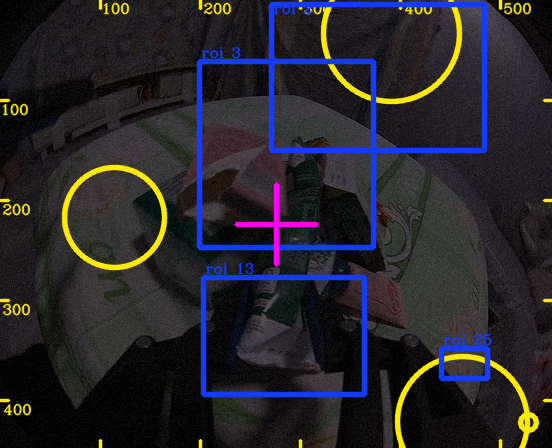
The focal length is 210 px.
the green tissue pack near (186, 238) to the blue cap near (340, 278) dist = 11 centimetres
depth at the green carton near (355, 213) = 14 centimetres
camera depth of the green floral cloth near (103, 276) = 12 centimetres
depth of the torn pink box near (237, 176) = 11 centimetres
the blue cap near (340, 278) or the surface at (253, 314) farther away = the blue cap near (340, 278)
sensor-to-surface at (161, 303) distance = 13 centimetres
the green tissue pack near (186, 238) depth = 11 centimetres
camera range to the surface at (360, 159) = 36 centimetres
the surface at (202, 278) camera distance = 11 centimetres
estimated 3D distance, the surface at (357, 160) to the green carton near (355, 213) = 25 centimetres
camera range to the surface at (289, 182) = 14 centimetres
